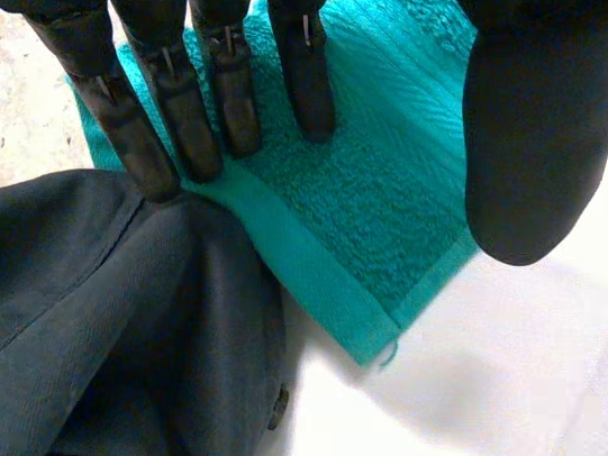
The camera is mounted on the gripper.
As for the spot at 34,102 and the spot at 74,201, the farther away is the spot at 34,102.
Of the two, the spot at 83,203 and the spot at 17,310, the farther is the spot at 83,203.
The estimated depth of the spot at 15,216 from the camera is 16cm.
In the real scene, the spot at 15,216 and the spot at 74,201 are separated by 2cm, point to point.
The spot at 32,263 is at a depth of 15cm.
